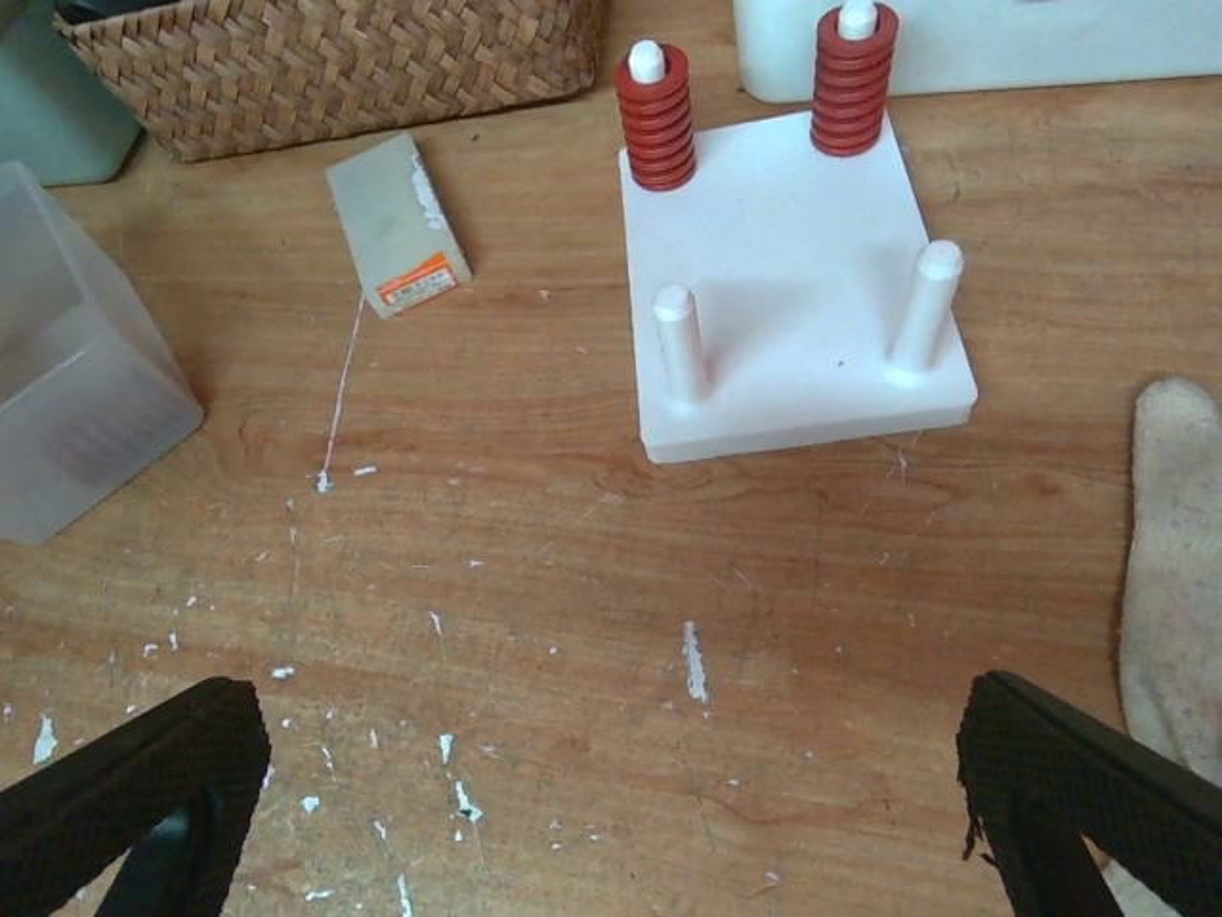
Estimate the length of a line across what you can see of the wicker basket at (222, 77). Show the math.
Real size ≈ 25.1 cm
Opposite edges: (104, 80), (590, 80)
Size in the image = 590 - 104 = 486 px
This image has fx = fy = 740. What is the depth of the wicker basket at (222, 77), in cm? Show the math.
Distance = focal length · real size / size in the image = 740 · 25.1 / 486 = 38.2 cm
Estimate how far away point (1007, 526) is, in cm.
25.2
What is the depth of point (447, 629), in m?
0.275
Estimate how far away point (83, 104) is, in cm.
40.3
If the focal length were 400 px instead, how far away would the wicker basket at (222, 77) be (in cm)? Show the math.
Distance = focal length · real size / size in the image = 400 · 25.1 / 486 = 20.7 cm
